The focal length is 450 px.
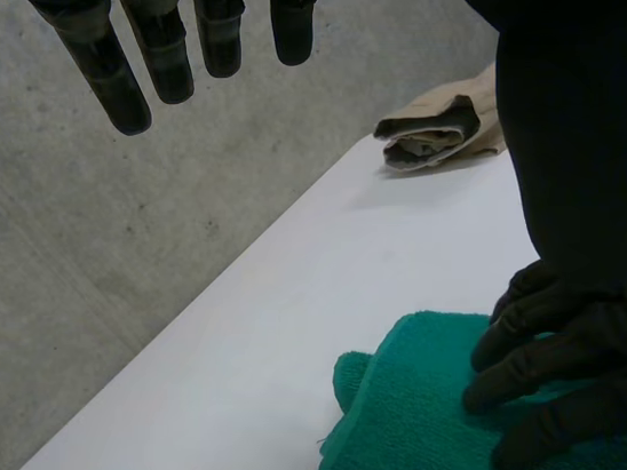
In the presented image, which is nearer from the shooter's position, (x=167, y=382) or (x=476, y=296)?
(x=476, y=296)

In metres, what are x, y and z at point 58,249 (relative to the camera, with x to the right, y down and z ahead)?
(-0.347, 0.020, 0.604)

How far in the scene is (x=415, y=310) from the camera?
0.404 metres

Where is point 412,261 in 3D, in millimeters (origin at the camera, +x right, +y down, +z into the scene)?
(103, 27, 473)

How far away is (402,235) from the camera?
1.739ft

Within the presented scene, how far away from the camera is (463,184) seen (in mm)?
554

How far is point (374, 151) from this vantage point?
2.834 feet

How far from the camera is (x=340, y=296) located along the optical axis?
49.0 cm

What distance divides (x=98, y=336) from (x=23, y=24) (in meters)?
0.439

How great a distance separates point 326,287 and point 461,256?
158mm

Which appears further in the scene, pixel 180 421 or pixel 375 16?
pixel 375 16

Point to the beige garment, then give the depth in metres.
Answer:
(444, 132), 0.609 metres

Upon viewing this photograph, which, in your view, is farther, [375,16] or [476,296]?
[375,16]

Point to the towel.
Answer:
[409,440]

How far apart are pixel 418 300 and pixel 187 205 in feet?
1.480

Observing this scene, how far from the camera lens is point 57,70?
2.012 feet

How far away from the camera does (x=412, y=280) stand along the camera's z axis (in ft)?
1.462

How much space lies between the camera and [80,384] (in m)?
0.614

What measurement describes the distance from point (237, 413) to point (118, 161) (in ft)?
1.413
